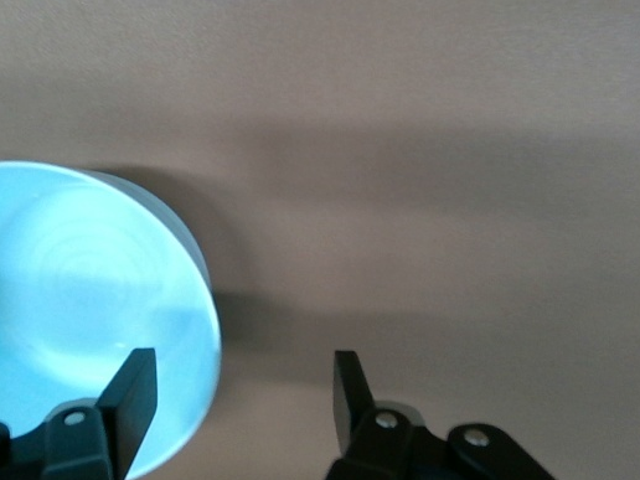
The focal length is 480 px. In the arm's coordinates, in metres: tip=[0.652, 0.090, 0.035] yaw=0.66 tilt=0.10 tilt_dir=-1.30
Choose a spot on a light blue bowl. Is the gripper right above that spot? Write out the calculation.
Light blue bowl: at (42, 297)
Where the gripper would land: (256, 322)
Error right in the image ≈ -0.086 m
Error up in the image ≈ 0.015 m
Image right, in the arm's axes = (cos(yaw), sin(yaw)) = (cos(0.66), sin(0.66)) = (0.790, 0.613)
Image up, in the arm's axes = (-sin(yaw), cos(yaw)) = (-0.613, 0.790)
Move = error right * image right + error up * image up = -0.086 * (0.790, 0.613) + 0.015 * (-0.613, 0.790) = (-0.077, -0.041) m
New position = tip + move = (0.652, 0.090) + (-0.077, -0.041) = (0.575, 0.049) m
Length of the move = sqrt((-0.077)^2 + (-0.041)^2) = 0.087 m
Lined up (within 0.02 m)? 0.087 >= 0.02, so no
